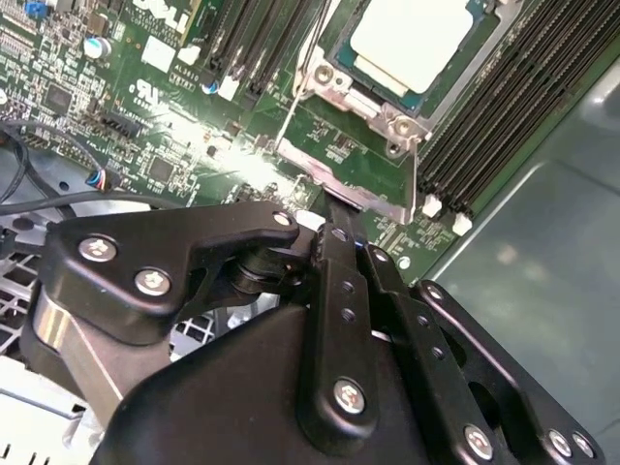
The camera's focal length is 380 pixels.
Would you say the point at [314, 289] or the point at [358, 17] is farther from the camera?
The point at [358, 17].
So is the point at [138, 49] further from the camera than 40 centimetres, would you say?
Nope.
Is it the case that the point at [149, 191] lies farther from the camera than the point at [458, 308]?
Yep.
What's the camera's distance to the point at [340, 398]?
6.1 centimetres.
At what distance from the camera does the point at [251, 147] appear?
20.3 centimetres.
